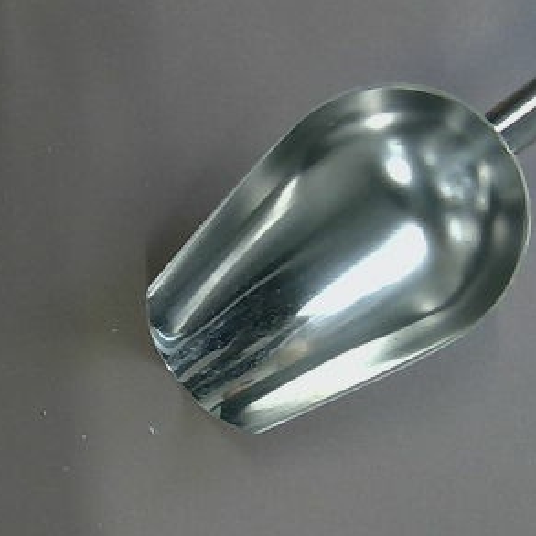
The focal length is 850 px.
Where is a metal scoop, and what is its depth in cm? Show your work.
Pixel: (350, 258)
Opposite edges: (370, 88), (525, 244)
Span in the image = √((525 - 370)² + (244 - 88)²) = 220 px
True span ≈ 7.7 cm
Depth = focal length · true span / span in the image = 850 · 7.7 / 220 = 29.8 cm
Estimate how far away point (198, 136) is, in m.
0.34
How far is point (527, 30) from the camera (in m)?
0.34
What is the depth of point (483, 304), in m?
0.30
